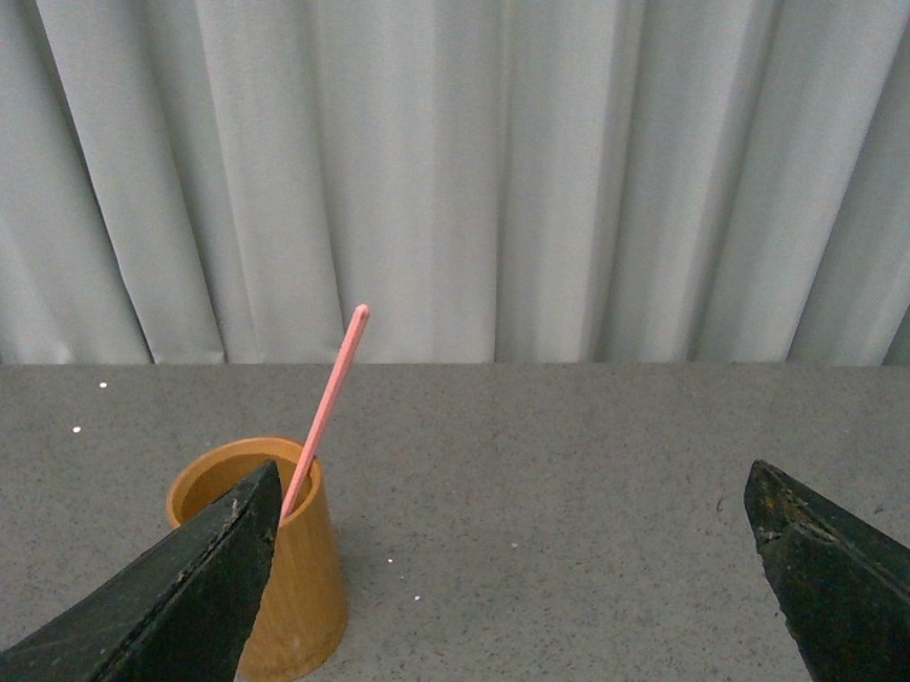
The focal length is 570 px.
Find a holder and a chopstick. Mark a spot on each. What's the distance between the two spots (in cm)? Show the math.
Holder: pixel (293, 570), depth: about 30.3 cm
Chopstick: pixel (330, 402), depth: about 31.1 cm
Offset in the image plane: about 9.2 cm
Depth offset = 31.1 - 30.3 = 0.8 cm
Total distance = sqrt(offset in the image plane^2 + depth offset^2) = sqrt(9.2^2 + 0.8^2) = 9.2 cm
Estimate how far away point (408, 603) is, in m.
0.390
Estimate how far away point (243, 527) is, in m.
0.083
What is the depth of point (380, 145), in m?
0.546
